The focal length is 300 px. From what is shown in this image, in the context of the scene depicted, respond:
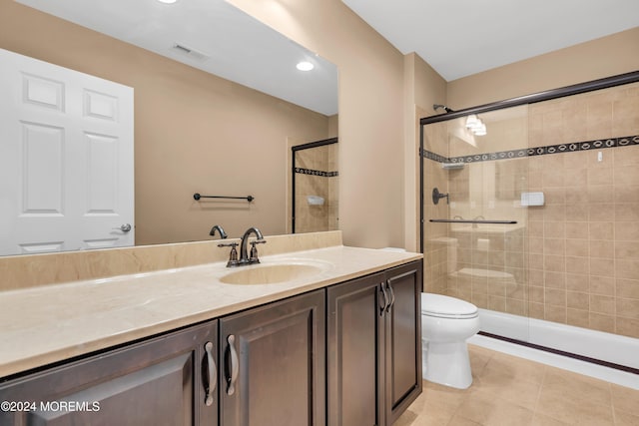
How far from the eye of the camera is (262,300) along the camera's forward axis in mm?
852

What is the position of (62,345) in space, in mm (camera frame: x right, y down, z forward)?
(-460, 238, 544)

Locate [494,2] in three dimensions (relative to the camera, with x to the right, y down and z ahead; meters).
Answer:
(1.21, -1.45, 2.10)

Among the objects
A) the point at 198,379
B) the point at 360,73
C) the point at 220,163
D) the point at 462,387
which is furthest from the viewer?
the point at 360,73

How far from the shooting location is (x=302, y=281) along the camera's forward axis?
1.03m

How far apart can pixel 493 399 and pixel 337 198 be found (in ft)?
4.95

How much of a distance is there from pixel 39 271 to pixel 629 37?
390 cm

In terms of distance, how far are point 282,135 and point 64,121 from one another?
0.95 m

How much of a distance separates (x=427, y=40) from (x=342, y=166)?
4.73 ft

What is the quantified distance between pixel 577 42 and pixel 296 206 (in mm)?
2811

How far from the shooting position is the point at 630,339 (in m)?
2.33

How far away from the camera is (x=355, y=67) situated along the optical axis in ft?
7.18

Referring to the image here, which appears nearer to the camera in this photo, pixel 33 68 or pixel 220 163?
pixel 33 68

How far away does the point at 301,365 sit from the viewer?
0.97 m

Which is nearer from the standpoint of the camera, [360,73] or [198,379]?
[198,379]

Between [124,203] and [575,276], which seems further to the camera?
[575,276]

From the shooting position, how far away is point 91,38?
1021mm

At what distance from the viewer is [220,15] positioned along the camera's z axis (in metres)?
1.37

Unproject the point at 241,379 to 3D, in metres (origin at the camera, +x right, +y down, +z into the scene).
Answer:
(-0.21, 0.44, 0.80)

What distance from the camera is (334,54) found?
6.63 ft

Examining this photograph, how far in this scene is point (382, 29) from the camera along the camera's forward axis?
7.85 feet

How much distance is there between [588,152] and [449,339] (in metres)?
2.06

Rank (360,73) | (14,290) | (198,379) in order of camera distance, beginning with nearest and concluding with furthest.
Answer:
(198,379), (14,290), (360,73)
